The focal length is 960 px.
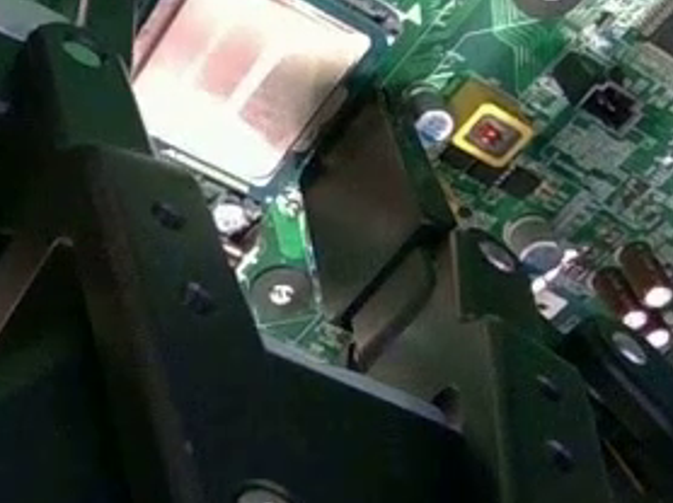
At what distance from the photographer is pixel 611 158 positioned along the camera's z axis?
0.179 metres

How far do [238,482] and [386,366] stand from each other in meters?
0.055

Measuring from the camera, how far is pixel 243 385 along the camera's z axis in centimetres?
7.6

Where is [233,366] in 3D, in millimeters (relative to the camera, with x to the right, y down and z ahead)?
(-8, 9, 77)

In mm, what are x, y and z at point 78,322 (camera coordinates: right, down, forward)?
(-22, 6, 80)

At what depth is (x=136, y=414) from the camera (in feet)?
0.232

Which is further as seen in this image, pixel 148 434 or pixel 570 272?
pixel 570 272

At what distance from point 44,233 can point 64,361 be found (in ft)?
0.060

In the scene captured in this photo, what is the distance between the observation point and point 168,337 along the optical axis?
0.075 m

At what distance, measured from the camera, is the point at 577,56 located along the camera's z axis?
6.48 inches

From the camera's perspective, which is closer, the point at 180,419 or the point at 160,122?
the point at 180,419

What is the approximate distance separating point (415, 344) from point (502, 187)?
6.9 cm

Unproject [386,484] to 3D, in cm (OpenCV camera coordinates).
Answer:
(0.4, 1.9, 8.6)

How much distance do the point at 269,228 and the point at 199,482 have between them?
0.374 ft

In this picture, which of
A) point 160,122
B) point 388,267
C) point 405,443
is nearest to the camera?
point 405,443

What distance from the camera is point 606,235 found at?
0.627 feet

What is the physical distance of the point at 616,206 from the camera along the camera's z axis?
18.7cm

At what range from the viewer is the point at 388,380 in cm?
11.9

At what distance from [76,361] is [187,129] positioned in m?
0.085

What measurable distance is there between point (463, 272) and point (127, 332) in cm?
5.5

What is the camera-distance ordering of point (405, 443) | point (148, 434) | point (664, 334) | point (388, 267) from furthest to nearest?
point (664, 334)
point (388, 267)
point (405, 443)
point (148, 434)

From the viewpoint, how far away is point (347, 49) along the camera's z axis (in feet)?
0.500
